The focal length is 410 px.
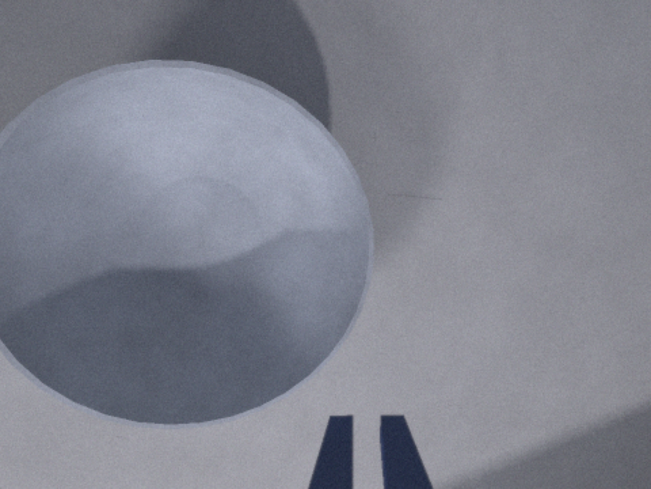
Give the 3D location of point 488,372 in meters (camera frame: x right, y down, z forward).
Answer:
(0.147, 0.115, 0.357)

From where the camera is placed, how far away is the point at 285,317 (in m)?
0.278

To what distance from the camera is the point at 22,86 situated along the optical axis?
0.238 metres

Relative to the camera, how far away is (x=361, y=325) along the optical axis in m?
0.317

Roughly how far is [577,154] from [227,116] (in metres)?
0.279

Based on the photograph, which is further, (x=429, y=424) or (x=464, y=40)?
(x=429, y=424)

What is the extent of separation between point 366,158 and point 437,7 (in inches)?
4.40

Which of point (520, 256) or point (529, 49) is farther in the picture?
point (520, 256)

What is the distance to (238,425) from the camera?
12.35 inches

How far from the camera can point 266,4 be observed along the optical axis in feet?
0.830

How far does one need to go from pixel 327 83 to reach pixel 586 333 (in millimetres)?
330

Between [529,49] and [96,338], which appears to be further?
[529,49]

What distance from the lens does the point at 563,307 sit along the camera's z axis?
1.181 ft

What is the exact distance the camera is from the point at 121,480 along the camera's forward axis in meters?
0.303

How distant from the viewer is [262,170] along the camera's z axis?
0.870ft

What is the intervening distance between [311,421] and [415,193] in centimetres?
19.6

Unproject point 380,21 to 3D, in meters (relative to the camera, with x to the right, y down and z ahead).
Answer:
(0.036, -0.147, 0.269)

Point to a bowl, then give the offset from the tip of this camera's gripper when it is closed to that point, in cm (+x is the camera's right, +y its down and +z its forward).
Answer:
[167,245], offset (-11.1, -5.2, 15.0)
